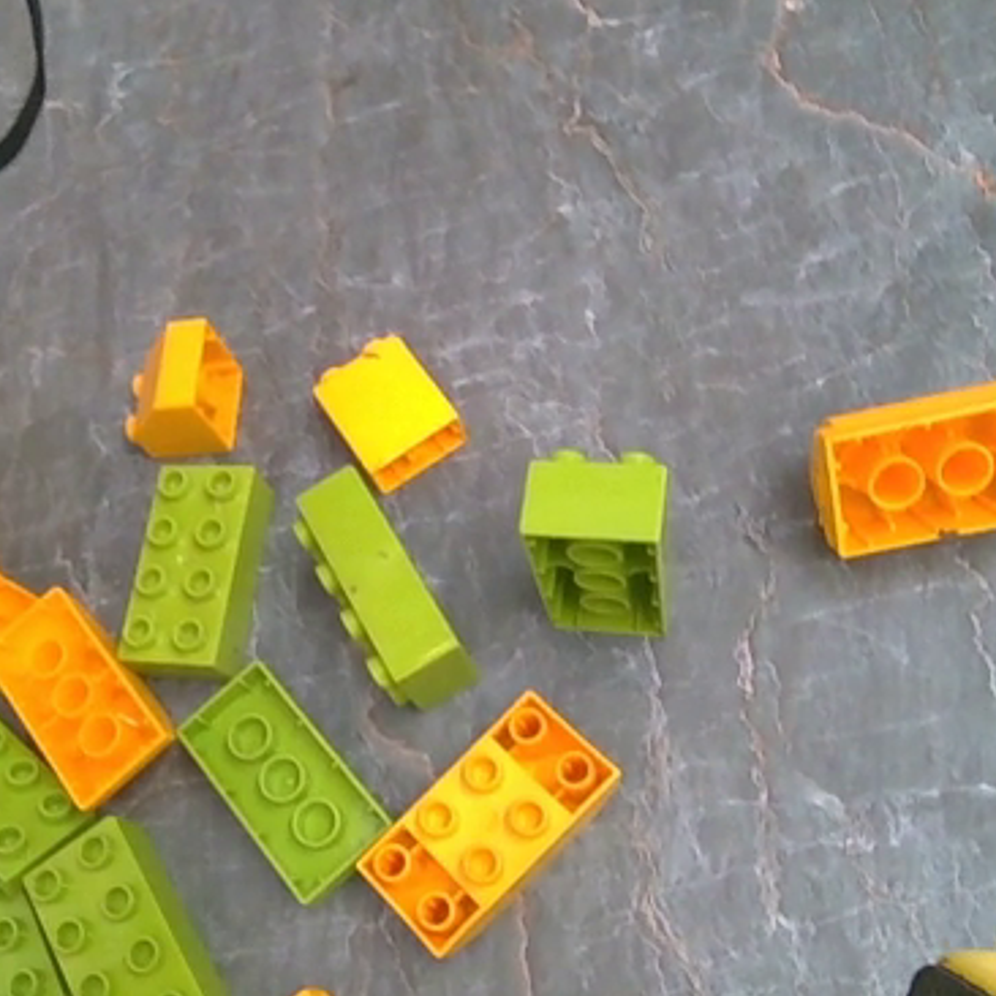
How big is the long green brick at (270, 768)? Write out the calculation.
Real span ~ 6.4 cm
Edges: (213, 697), (352, 869)
Apparent span = sqrt((352 - 213)**2 + (869 - 697)**2) = 221 px
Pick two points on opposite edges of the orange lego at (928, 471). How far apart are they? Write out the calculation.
Real span ~ 3.4 cm
Edges: (914, 400), (941, 534)
Apparent span = sqrt((941 - 914)**2 + (534 - 400)**2) = 137 px
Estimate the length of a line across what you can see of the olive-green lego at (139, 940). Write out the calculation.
Real span ~ 3.6 cm
Edges: (63, 979), (187, 917)
Apparent span = sqrt((187 - 63)**2 + (979 - 917)**2) = 139 px
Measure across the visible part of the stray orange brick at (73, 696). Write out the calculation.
Real span ~ 3.3 cm
Edges: (28, 731), (119, 662)
Apparent span = sqrt((119 - 28)**2 + (731 - 662)**2) = 114 px
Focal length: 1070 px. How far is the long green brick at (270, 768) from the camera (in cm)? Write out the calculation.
Distance from the camera = focal length * real span / apparent span = 1070 * 6.4 / 221 = 31.0 cm
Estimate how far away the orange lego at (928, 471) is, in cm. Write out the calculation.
Distance from the camera = focal length * real span / apparent span = 1070 * 3.4 / 137 = 26.6 cm
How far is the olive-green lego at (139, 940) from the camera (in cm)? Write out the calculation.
Distance from the camera = focal length * real span / apparent span = 1070 * 3.6 / 139 = 27.7 cm
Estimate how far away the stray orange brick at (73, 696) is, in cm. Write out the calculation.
Distance from the camera = focal length * real span / apparent span = 1070 * 3.3 / 114 = 31.0 cm
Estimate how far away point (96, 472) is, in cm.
36.5
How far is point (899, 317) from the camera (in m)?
0.305
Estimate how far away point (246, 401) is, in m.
0.358
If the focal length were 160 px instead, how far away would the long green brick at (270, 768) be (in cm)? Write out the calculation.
Distance from the camera = focal length * real span / apparent span = 160 * 6.4 / 221 = 4.6 cm
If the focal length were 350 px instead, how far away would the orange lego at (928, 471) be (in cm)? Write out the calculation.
Distance from the camera = focal length * real span / apparent span = 350 * 3.4 / 137 = 8.7 cm
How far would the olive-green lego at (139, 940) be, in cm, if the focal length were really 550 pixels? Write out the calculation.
Distance from the camera = focal length * real span / apparent span = 550 * 3.6 / 139 = 14.2 cm
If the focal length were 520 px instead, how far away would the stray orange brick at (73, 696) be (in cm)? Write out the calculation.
Distance from the camera = focal length * real span / apparent span = 520 * 3.3 / 114 = 15.1 cm
